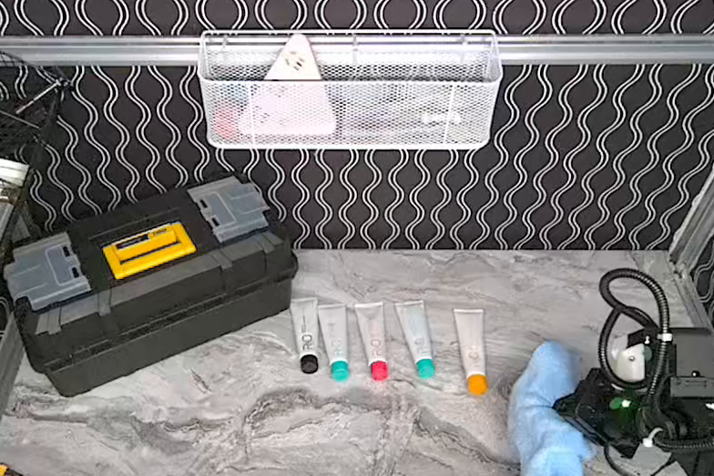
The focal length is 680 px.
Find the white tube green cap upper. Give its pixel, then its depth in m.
(333, 319), 1.120 m
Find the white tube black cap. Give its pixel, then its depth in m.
(306, 309), 1.134 m
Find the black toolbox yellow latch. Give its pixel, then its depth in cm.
(166, 278), 97.1 cm
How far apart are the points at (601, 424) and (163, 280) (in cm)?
60.5
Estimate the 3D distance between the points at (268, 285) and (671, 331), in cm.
56.9
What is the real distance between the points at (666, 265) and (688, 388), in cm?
63.8
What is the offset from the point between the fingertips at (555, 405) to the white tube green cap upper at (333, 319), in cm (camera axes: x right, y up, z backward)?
-28.5, 11.3, -23.9
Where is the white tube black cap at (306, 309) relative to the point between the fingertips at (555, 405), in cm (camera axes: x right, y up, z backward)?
-33.0, 13.0, -25.3
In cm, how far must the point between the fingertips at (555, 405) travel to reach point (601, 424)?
11.2
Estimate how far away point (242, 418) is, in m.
1.01
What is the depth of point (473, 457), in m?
0.98
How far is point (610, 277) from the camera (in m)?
0.70
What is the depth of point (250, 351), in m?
1.09
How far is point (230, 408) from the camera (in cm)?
104.1
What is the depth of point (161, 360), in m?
1.07
